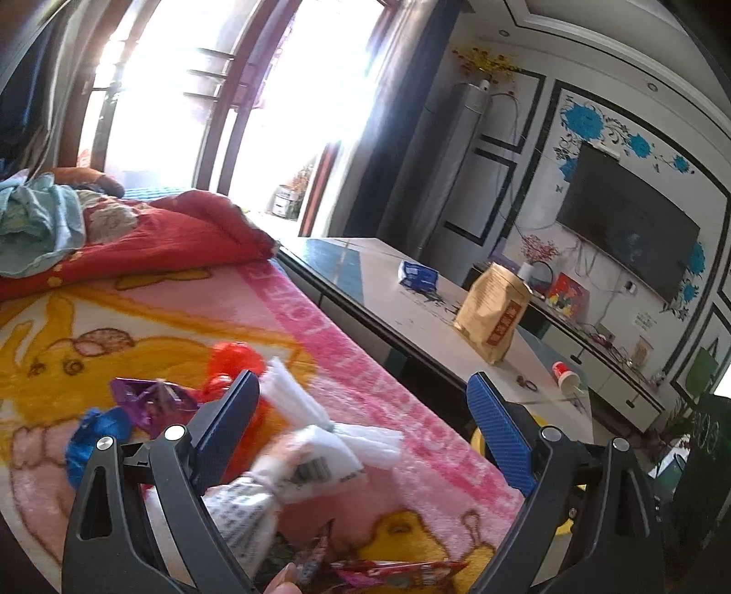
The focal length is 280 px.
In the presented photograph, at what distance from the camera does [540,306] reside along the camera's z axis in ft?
5.531

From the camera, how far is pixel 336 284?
2.860 feet

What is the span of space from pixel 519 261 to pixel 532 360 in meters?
1.410

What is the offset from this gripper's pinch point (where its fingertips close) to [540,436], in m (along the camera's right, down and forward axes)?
(0.054, 0.007, -0.064)

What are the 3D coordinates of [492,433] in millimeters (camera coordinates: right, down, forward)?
(46, 48, 86)

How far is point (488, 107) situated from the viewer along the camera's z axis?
1.786 metres

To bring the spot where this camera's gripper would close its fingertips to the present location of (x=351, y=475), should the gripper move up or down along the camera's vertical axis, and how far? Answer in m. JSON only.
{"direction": "down", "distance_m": 0.089}

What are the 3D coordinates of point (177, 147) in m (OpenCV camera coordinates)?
(-0.994, -0.815, 1.080)

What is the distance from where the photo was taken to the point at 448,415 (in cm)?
66.7

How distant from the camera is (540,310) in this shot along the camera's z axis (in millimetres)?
1655

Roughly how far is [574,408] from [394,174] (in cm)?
188.5

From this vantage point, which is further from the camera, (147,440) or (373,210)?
(373,210)

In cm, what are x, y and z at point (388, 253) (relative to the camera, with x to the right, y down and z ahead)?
(11.9, -23.0, 136.4)

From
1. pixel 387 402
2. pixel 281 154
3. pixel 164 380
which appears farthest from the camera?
pixel 281 154

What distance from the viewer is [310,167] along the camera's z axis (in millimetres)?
2649

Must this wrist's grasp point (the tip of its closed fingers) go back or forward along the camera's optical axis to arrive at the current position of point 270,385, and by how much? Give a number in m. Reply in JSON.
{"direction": "forward", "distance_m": 0.058}

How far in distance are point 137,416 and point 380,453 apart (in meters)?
0.189

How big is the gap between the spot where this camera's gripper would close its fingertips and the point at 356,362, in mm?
230

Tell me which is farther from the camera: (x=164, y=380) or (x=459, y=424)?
(x=459, y=424)

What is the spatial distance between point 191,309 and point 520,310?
75.6cm

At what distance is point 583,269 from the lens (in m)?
1.699

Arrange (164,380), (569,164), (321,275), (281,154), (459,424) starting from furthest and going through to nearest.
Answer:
(281,154) → (569,164) → (321,275) → (459,424) → (164,380)

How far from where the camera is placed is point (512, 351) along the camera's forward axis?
884mm

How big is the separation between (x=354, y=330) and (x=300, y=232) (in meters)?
1.447

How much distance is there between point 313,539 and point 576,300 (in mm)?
2344

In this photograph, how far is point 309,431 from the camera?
0.180 m

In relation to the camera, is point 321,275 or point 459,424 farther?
point 321,275
